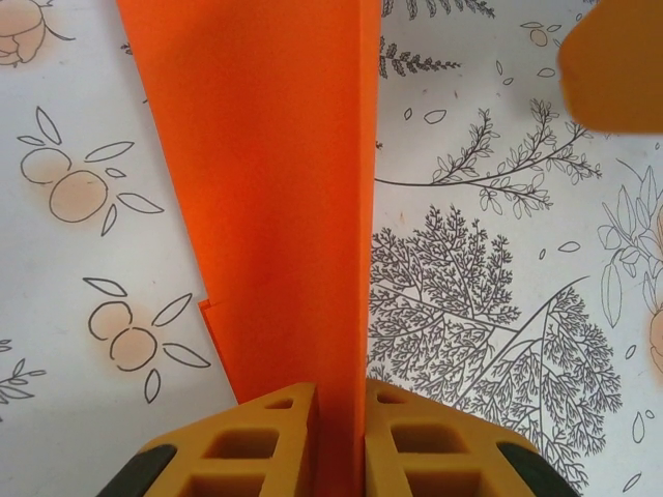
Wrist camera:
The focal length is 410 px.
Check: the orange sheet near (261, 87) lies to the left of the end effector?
yes
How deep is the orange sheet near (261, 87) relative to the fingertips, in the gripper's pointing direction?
4.4 centimetres
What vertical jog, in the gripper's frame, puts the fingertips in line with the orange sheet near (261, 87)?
6.4 centimetres up
